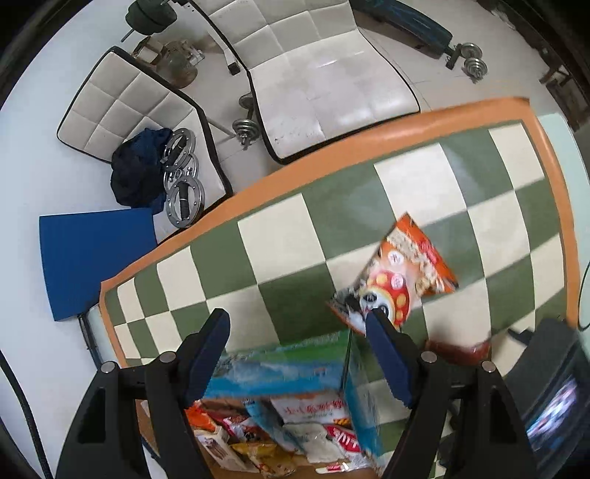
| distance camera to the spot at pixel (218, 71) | 106.5 cm |
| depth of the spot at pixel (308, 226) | 22.2 cm |
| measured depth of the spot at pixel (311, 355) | 17.3 cm |
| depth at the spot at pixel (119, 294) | 32.7 cm |
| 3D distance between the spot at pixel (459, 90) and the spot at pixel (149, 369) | 138.8 cm |
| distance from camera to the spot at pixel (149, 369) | 6.3 cm |
